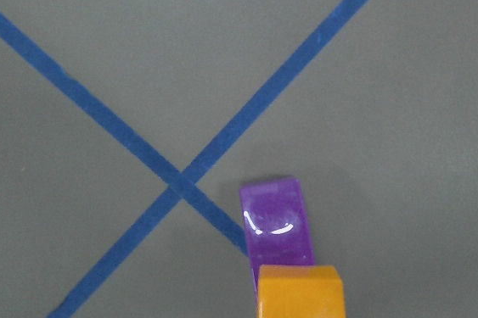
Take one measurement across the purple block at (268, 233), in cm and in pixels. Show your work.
Physical span ≈ 3.1 cm
Edges: (245, 238), (308, 227)
Apparent span = √((308 - 245)² + (238 - 227)²) = 64 px
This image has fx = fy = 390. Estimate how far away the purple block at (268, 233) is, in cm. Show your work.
Depth = focal length × physical span / apparent span = 390 × 3.1 / 64 = 18.9 cm
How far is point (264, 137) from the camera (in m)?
0.21
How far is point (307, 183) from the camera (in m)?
0.22
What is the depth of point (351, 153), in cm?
21.6
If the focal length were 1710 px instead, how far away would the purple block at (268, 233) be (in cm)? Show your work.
Depth = focal length × physical span / apparent span = 1710 × 3.1 / 64 = 82.8 cm
